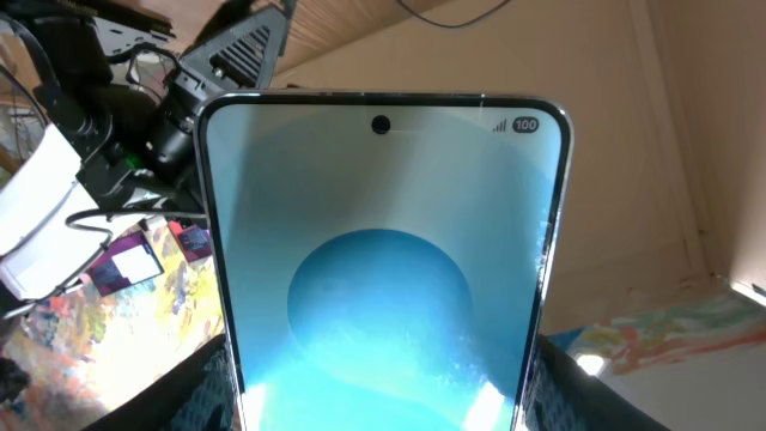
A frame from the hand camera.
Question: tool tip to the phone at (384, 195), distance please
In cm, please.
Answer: 4.2 cm

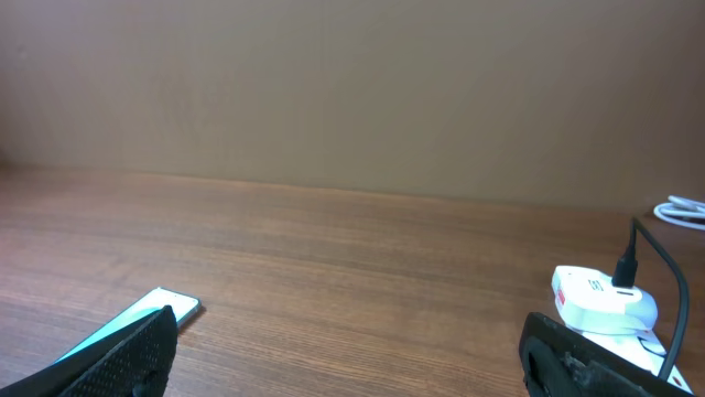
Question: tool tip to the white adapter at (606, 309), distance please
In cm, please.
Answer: 29.3 cm

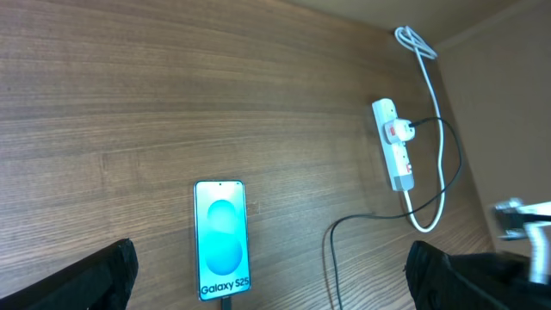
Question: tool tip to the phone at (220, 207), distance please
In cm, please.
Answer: 28.4 cm

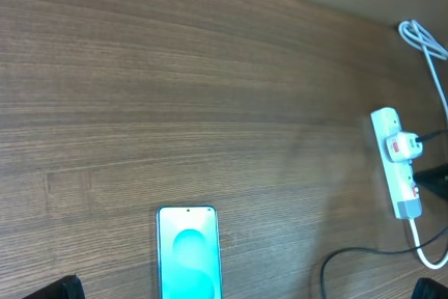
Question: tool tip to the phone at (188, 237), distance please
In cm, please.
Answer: 28.4 cm

